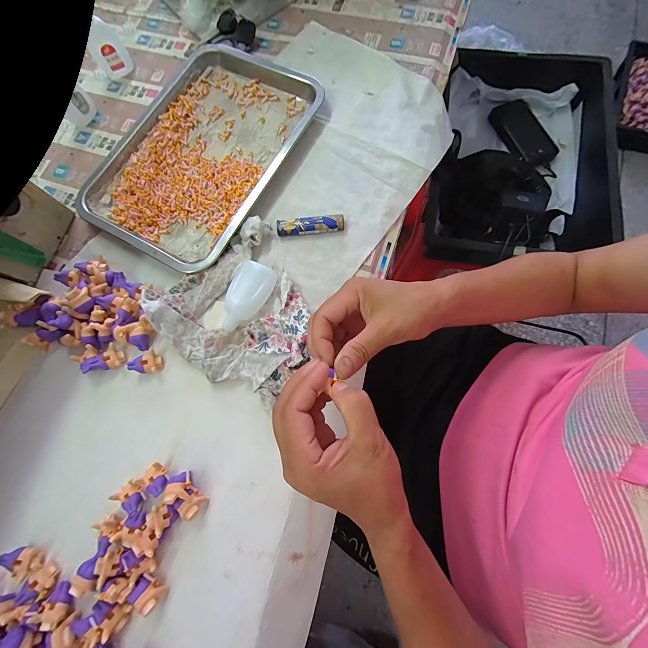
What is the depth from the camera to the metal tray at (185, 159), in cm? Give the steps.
Edge pixels: (262, 58), (132, 246)
Actual size parallel to the image plane ≈ 30.1 cm
Size in pixels = √((262 − 132)² + (246 − 58)²) = 229 px
Focal length ≈ 300 px
Depth = focal length × actual size ÷ size in pixels = 300 × 30.1 ÷ 229 = 39.4 cm
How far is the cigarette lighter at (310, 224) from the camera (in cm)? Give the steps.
Edge pixels: (276, 228), (344, 222)
Actual size parallel to the image plane ≈ 8.2 cm
Size in pixels = √((344 − 276)² + (228 − 222)²) = 68 px
Depth = focal length × actual size ÷ size in pixels = 300 × 8.2 ÷ 68 = 36.2 cm
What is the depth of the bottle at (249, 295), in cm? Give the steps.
Edge pixels: (262, 264), (228, 330)
Actual size parallel to the image plane ≈ 8.2 cm
Size in pixels = √((262 − 228)² + (330 − 264)²) = 74 px
Depth = focal length × actual size ÷ size in pixels = 300 × 8.2 ÷ 74 = 33.2 cm
